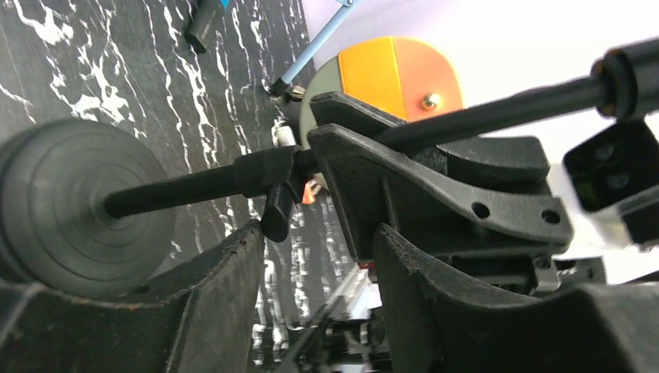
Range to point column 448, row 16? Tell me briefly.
Around 64.8 cm.
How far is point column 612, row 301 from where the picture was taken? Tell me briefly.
About 3.3 cm from the camera.
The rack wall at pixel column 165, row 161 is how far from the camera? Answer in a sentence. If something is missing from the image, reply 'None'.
None
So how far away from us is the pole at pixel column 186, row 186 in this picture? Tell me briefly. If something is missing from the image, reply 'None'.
17.2 cm.
